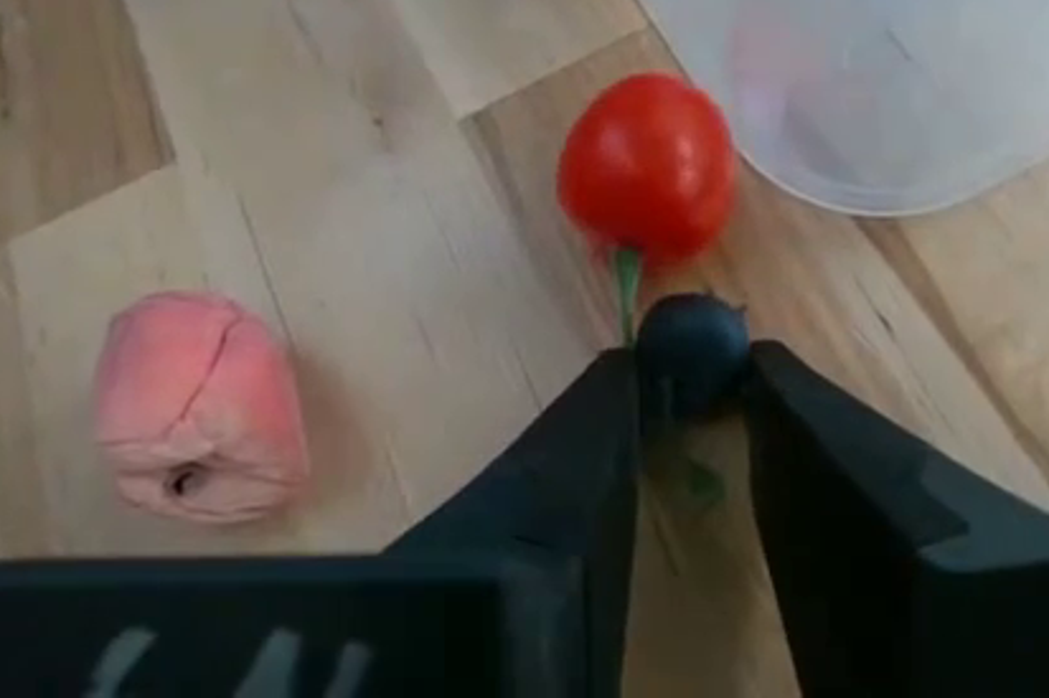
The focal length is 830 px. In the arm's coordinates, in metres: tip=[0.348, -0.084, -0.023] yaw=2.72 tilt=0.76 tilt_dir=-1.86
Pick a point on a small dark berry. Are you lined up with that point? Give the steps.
Small dark berry: at (689, 343)
Spot straight below the gripper: (699, 385)
Gap right in the image ~ -0.001 m
Gap up in the image ~ 0.003 m
Image right, in the arm's axes = (cos(yaw), sin(yaw)) = (cos(2.72), sin(2.72)) = (-0.912, 0.409)
Image up, in the arm's axes = (-sin(yaw), cos(yaw)) = (-0.409, -0.912)
Move = gap right * image right + gap up * image up = -0.001 * (-0.912, 0.409) + 0.003 * (-0.409, -0.912) = (0.000, -0.003) m
Goal = tip + move = (0.348, -0.084) + (0.000, -0.003) = (0.348, -0.087) m
Length of the move = sqrt(0.000**2 + (-0.003)**2) = 0.003 m
Lined up (within 0.02 m)? 0.003 < 0.02, so yes
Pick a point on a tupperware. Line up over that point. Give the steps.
Tupperware: at (989, 13)
Spot straight below the gripper: (699, 385)
Gap right in the image ~ 0.047 m
Gap up in the image ~ 0.058 m
Image right, in the arm's axes = (cos(yaw), sin(yaw)) = (cos(2.72), sin(2.72)) = (-0.912, 0.409)
Image up, in the arm's axes = (-sin(yaw), cos(yaw)) = (-0.409, -0.912)
Move = gap right * image right + gap up * image up = 0.047 * (-0.912, 0.409) + 0.058 * (-0.409, -0.912) = (-0.067, -0.034) m
Goal = tip + move = (0.348, -0.084) + (-0.067, -0.034) = (0.281, -0.118) m
Length of the move = sqrt((-0.067)**2 + (-0.034)**2) = 0.075 m
Lined up before the move (within 0.02 m)? 0.075 >= 0.02, so no
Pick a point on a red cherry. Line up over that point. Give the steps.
Red cherry: at (648, 166)
Spot straight below the gripper: (699, 385)
Gap right in the image ~ -0.006 m
Gap up in the image ~ 0.026 m
Image right, in the arm's axes = (cos(yaw), sin(yaw)) = (cos(2.72), sin(2.72)) = (-0.912, 0.409)
Image up, in the arm's axes = (-sin(yaw), cos(yaw)) = (-0.409, -0.912)
Move = gap right * image right + gap up * image up = -0.006 * (-0.912, 0.409) + 0.026 * (-0.409, -0.912) = (-0.005, -0.026) m
Goal = tip + move = (0.348, -0.084) + (-0.005, -0.026) = (0.343, -0.110) m
Length of the move = sqrt((-0.005)**2 + (-0.026)**2) = 0.026 m
Lined up before the move (within 0.02 m)? 0.026 >= 0.02, so no
